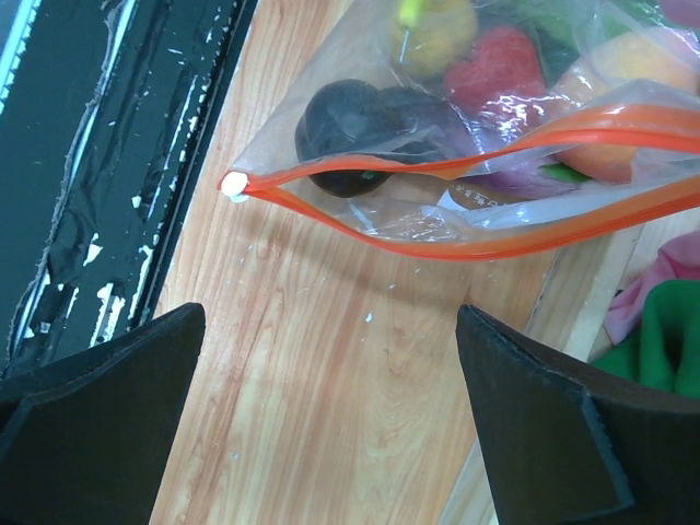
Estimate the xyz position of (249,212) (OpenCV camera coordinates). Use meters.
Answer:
(-0.065, -0.031, 0.286)

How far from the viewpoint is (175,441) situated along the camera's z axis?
0.28 m

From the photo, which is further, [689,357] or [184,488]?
[184,488]

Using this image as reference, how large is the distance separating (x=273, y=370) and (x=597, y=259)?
0.709ft

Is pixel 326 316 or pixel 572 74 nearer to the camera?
pixel 572 74

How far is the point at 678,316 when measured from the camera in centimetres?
22.8

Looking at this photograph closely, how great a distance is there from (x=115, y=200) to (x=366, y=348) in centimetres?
19.4

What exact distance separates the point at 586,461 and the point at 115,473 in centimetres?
9.6

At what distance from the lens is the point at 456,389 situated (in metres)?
0.29

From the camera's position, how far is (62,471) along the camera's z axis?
0.252 feet

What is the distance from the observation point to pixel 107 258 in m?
0.28

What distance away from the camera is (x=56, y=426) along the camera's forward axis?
2.95 inches

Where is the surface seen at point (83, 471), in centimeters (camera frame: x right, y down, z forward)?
(-5.2, 4.2, 8.3)

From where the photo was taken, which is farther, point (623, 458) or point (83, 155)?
point (83, 155)

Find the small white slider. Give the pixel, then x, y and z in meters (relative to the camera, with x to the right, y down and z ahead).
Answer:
(232,186), at (-0.061, -0.039, 0.227)

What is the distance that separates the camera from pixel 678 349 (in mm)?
237

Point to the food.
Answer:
(498, 66)

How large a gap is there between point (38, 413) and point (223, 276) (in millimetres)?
215

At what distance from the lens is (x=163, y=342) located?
11.8cm
